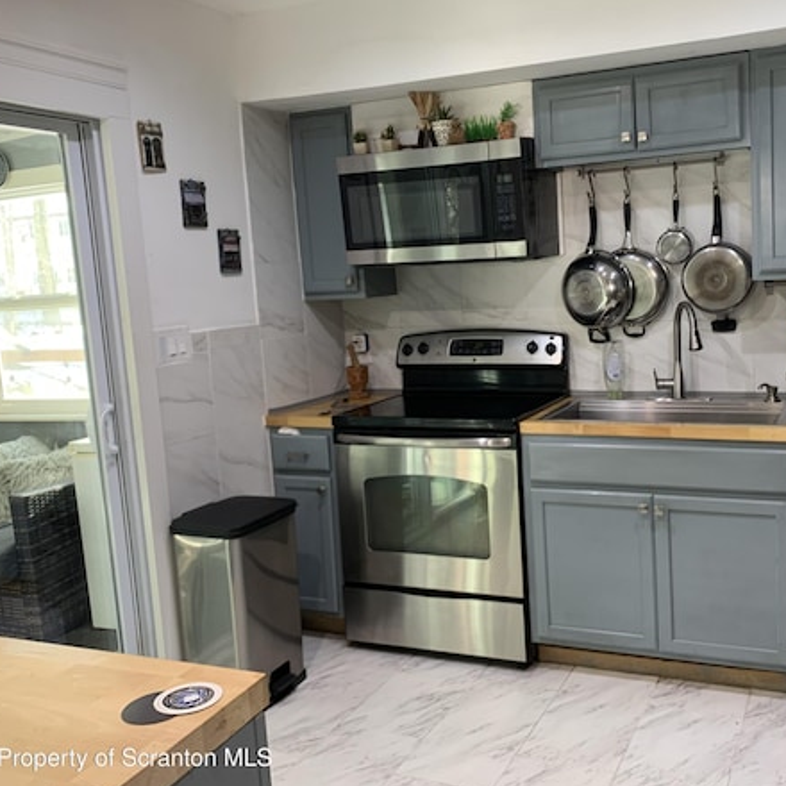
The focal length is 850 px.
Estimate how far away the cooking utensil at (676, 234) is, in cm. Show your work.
Opposite edges: (678, 165), (658, 259)
Physical size ≈ 37.1 cm
Size in the image = √((678 − 658)² + (259 − 165)²) = 96 px
Distance = focal length × physical size / size in the image = 850 × 37.1 / 96 = 328.5 cm
